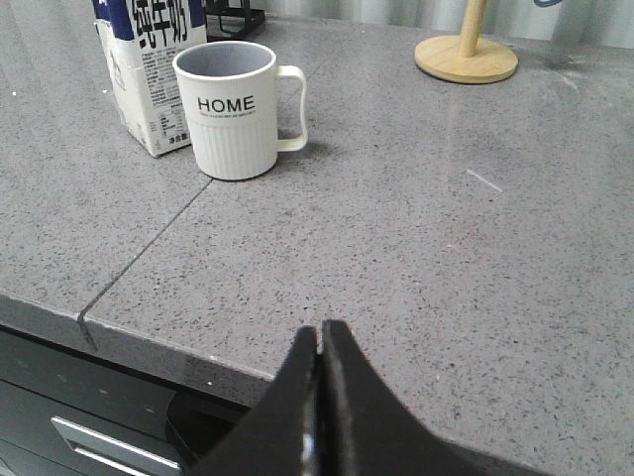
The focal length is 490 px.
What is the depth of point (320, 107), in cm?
54.2
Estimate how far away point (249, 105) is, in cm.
38.9
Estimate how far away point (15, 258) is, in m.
0.36
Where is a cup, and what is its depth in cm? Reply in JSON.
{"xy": [225, 78], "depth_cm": 36.9}
